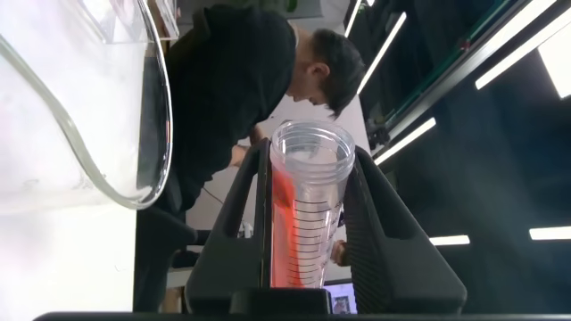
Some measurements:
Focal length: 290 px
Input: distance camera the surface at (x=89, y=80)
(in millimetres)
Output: 259 mm
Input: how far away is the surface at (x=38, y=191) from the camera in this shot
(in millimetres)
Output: 187 mm
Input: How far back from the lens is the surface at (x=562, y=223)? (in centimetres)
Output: 285.1 cm
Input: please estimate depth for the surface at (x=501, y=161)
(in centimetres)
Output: 326.0 cm
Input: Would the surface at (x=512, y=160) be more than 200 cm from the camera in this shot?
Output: yes
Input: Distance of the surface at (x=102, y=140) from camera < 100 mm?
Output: no
